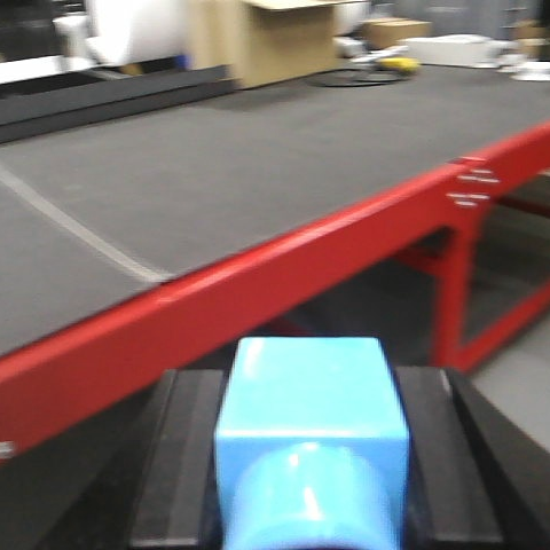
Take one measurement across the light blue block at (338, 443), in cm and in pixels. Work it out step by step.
Physical span: about 3.1 cm
Edges: (214, 443), (410, 443)
Span in pixels = 410 - 214 = 196 px
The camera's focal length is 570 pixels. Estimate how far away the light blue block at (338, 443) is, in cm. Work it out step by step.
Distance = focal length * physical span / span in pixels = 570 * 3.1 / 196 = 9.0 cm
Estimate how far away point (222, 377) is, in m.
0.111
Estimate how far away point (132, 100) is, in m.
1.486
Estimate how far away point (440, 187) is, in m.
0.998
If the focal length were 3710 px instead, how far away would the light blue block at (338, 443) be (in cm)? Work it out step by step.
Distance = focal length * physical span / span in pixels = 3710 * 3.1 / 196 = 58.7 cm
